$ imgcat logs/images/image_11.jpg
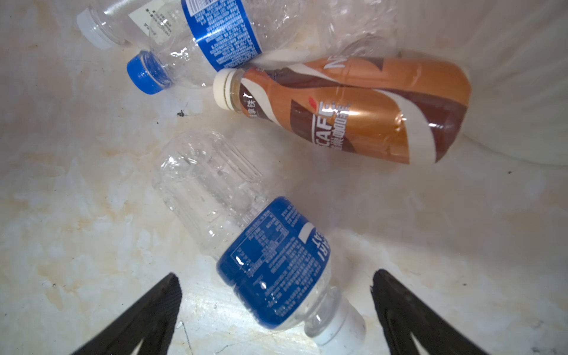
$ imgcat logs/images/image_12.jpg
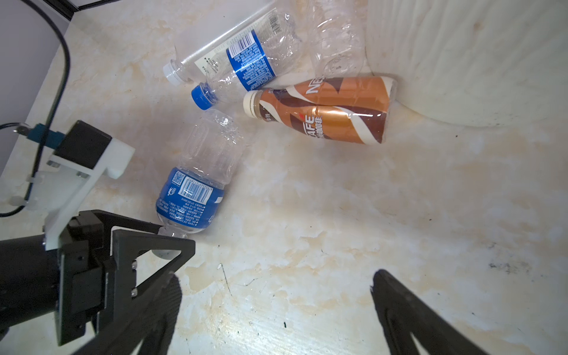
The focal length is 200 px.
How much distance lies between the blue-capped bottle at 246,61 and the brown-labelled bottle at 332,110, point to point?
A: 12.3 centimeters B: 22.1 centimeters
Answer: A
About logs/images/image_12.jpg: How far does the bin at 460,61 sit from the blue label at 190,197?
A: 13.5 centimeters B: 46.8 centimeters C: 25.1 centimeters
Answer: C
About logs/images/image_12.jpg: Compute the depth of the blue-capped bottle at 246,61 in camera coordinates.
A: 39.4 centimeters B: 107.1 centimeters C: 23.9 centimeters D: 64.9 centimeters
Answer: C
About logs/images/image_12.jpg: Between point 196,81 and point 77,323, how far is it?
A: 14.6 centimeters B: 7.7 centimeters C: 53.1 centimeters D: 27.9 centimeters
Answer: D
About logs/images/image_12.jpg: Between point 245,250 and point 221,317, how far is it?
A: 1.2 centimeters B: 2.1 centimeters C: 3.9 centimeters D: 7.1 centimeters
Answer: D
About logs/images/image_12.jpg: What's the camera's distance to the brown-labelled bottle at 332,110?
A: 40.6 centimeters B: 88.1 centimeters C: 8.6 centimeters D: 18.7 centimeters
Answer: D
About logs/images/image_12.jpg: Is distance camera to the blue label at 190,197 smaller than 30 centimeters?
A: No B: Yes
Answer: B
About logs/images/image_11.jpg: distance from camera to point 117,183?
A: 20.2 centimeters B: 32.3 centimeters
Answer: A
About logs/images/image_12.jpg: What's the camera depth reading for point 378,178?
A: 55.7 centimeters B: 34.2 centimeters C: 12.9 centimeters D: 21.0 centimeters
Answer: D
